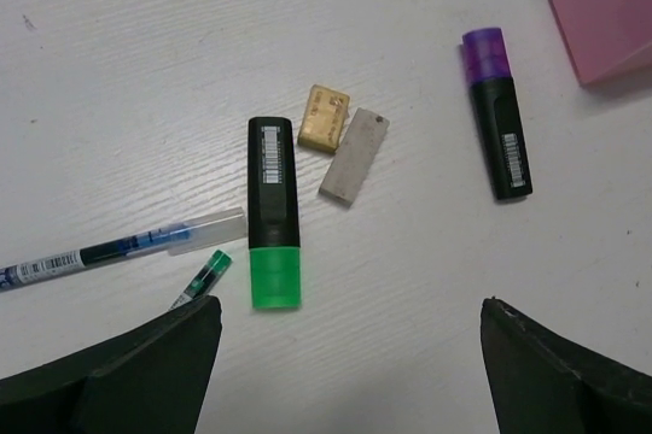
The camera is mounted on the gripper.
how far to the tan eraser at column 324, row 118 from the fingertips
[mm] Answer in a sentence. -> Distance from the claw tips to the tan eraser at column 324, row 118 is estimated at 148 millimetres.
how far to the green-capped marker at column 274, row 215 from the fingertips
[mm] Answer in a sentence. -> Distance from the claw tips to the green-capped marker at column 274, row 215 is estimated at 116 millimetres.
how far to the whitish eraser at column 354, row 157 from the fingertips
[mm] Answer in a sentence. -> Distance from the claw tips to the whitish eraser at column 354, row 157 is estimated at 138 millimetres.
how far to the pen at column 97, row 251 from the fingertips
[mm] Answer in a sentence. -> Distance from the claw tips to the pen at column 97, row 251 is estimated at 161 millimetres.
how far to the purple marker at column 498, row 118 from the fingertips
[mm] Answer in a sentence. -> Distance from the claw tips to the purple marker at column 498, row 118 is estimated at 189 millimetres.
